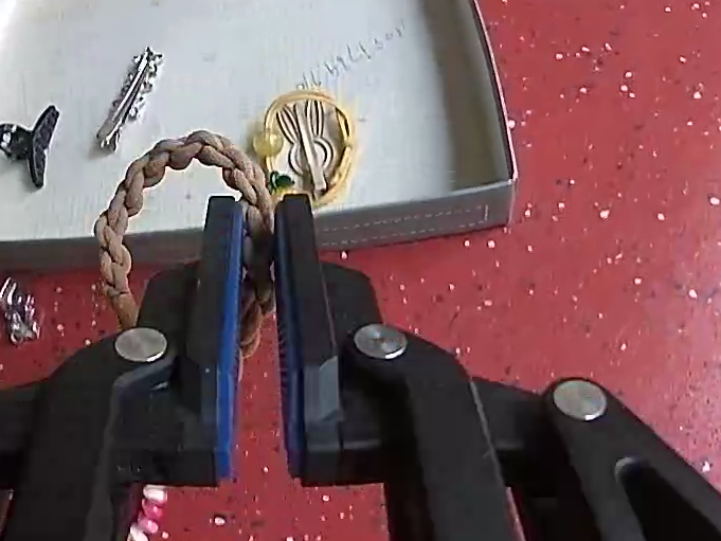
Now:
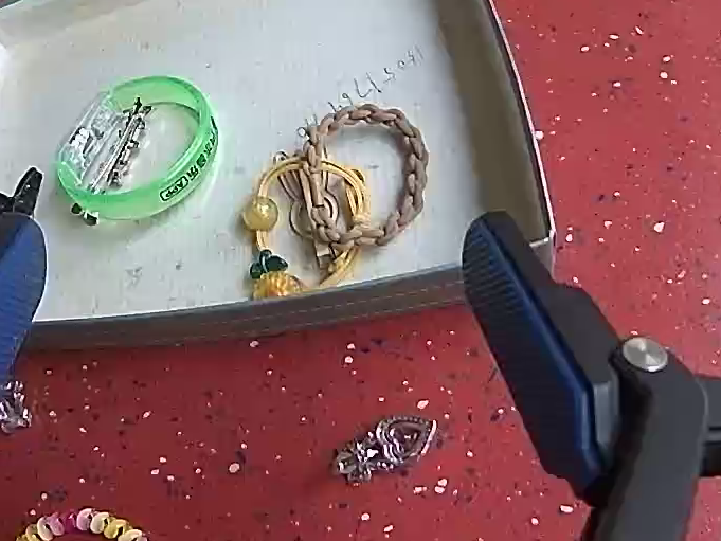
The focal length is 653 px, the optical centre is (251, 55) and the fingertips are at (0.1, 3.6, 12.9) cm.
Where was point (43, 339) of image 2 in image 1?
[59, 256]
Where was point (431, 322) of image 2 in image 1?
[403, 257]
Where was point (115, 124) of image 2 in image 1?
[128, 70]
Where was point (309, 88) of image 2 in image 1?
[305, 50]
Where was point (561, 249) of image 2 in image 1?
[520, 221]
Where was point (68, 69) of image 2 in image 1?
[81, 17]
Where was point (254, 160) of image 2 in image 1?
[254, 108]
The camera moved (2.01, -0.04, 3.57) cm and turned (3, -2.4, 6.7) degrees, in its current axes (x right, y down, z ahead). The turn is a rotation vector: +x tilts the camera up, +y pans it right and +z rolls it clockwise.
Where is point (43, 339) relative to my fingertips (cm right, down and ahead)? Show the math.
Same point in image 1: (59, 256)
Lens distortion: too large to triangulate
Estimated depth: about 23.4 cm
Right of the camera: about -8.3 cm
Down from the camera: about 11.4 cm
Offset = (right, down, depth) - fingertips = (-8.3, 11.4, 23.4) - (0.1, 3.6, 12.9) = (-8.4, 7.8, 10.5) cm
Between the fingers? no
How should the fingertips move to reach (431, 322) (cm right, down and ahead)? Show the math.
Same point in image 1: (403, 257)
Lens distortion: too large to triangulate
Estimated depth: about 20.3 cm
Right of the camera: about 6.1 cm
Down from the camera: about 9.1 cm
Offset = (right, down, depth) - fingertips = (6.1, 9.1, 20.3) - (0.1, 3.6, 12.9) = (6.0, 5.5, 7.4) cm
Between the fingers? no
